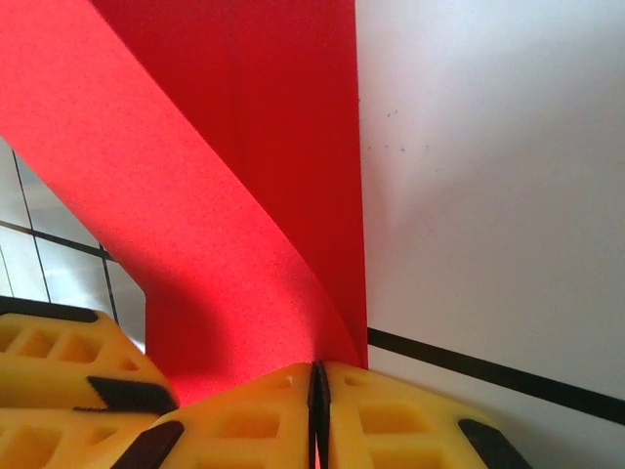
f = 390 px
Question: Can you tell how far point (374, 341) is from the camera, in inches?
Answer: Its depth is about 3.2 in.

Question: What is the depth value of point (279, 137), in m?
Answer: 0.084 m, roughly.

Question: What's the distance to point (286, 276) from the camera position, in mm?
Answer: Roughly 92 mm.

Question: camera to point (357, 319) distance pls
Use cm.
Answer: Depth: 8.3 cm.

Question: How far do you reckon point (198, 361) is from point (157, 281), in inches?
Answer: Best guess: 1.2 in.

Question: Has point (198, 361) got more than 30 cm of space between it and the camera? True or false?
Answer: false

